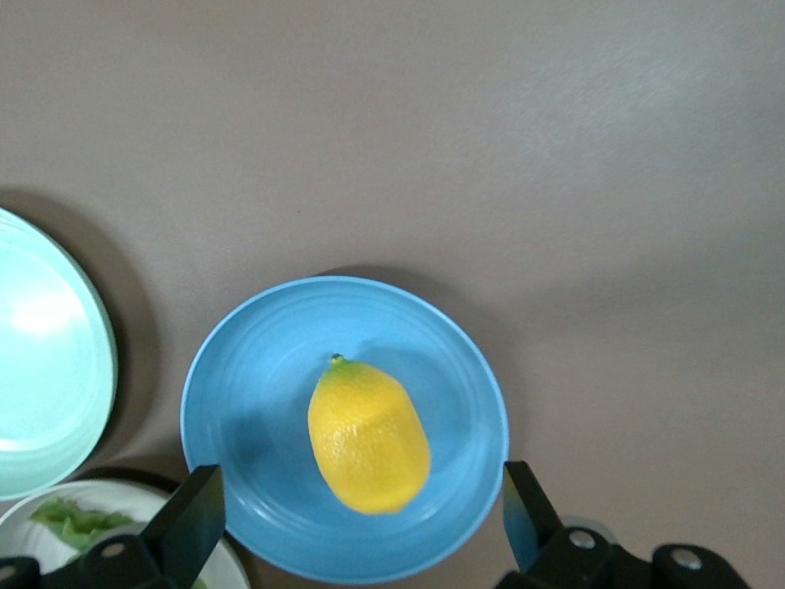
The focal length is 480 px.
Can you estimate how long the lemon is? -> Somewhere around 8.6 cm.
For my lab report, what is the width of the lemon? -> About 5.6 cm, judging by the image.
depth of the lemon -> 23.1 cm from the camera.
